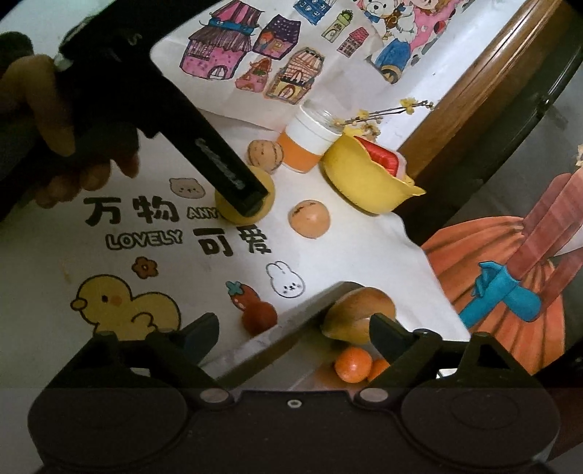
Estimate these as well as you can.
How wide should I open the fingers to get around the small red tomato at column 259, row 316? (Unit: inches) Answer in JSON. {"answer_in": 1.0}
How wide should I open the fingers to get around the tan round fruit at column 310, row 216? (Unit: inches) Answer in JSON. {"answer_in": 1.8}
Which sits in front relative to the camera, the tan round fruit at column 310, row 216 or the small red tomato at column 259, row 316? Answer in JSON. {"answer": "small red tomato"}
